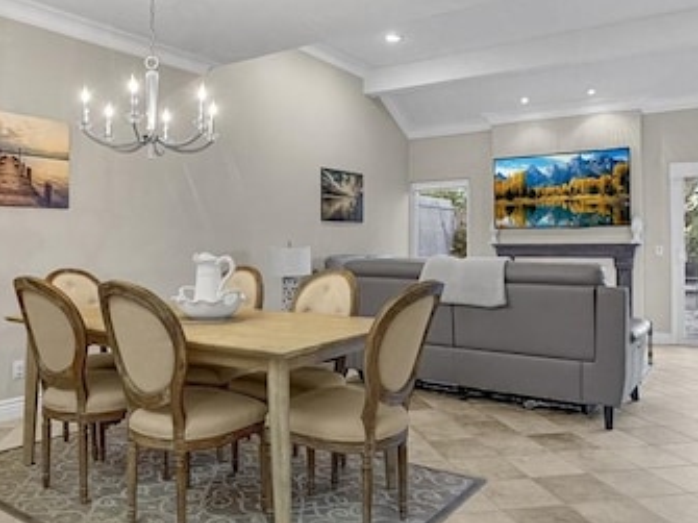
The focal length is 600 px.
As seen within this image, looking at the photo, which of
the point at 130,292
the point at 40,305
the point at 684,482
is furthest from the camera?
the point at 684,482

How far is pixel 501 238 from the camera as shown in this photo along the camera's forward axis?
25.7 ft

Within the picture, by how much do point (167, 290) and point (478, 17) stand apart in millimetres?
3632

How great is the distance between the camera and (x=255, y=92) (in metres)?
5.73

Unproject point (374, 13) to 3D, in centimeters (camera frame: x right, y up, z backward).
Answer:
(15, 170, -407)

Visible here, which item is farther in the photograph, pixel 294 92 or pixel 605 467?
pixel 294 92

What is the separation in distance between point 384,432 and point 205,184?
3.40 meters

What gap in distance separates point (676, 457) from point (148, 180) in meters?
3.94

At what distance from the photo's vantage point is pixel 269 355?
211cm

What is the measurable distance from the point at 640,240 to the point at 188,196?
203 inches

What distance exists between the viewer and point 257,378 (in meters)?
2.99

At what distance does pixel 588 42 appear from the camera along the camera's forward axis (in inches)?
228

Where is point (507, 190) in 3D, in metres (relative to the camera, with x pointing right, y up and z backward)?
(1.97, 0.91, -7.80)

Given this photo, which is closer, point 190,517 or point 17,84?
point 190,517

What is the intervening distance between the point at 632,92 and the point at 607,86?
30 centimetres

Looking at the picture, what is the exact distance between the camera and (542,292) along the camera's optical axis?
4.08 meters

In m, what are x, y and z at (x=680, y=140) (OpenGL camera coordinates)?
(3.65, 1.36, -7.00)

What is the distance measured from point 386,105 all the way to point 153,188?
4.07 meters

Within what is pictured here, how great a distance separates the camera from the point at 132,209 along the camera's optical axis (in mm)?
4514

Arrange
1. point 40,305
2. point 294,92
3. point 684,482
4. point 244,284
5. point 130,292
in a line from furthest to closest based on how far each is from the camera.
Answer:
point 294,92 > point 244,284 > point 684,482 > point 40,305 > point 130,292

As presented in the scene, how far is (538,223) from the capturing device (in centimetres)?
759

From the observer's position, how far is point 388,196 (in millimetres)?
7991

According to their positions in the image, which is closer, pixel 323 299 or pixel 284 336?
pixel 284 336
